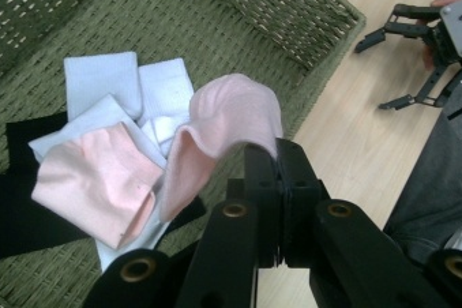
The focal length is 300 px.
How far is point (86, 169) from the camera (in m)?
0.24
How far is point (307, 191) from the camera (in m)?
0.08
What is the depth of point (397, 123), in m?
0.40
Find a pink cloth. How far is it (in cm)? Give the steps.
Location: (98, 177)
Opposite edges: (55, 146), (151, 208)
Size in the image = sqrt((151 - 55)^2 + (208 - 146)^2) = 114 px
Real size: about 9.3 cm
Distance = focal length * real size / size in the image = 300 * 9.3 / 114 = 24.5 cm
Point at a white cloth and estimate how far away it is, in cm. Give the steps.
Location: (101, 74)
Opposite edges: (67, 89), (139, 84)
Size in the image = sqrt((139 - 67)^2 + (89 - 84)^2) = 72 px
Real size: about 6.9 cm
Distance = focal length * real size / size in the image = 300 * 6.9 / 72 = 28.8 cm
